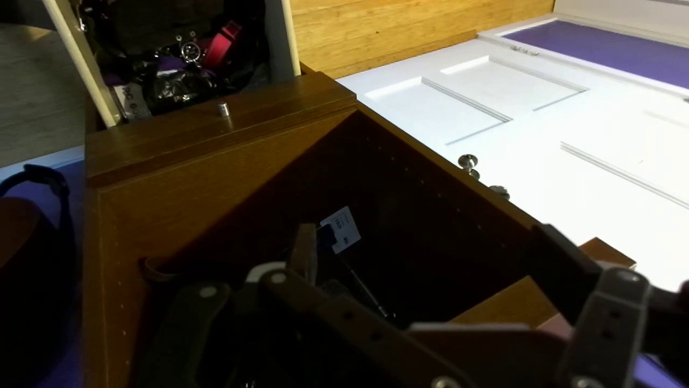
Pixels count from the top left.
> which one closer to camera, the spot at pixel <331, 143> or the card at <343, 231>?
The spot at pixel <331, 143>.
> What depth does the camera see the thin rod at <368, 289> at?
Around 66.2 cm.
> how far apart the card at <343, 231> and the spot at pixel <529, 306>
Looks like 42.4 cm.
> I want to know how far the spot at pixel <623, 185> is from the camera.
Looks like 102.2 cm.
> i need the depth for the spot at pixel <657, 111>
Approximately 130.4 cm.
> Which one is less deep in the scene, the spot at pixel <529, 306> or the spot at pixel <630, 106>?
Closer: the spot at pixel <529, 306>
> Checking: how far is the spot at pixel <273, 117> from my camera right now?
The camera is 53.3 cm from the spot at pixel <273, 117>.
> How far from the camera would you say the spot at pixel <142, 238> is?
Estimated at 50.3 cm.
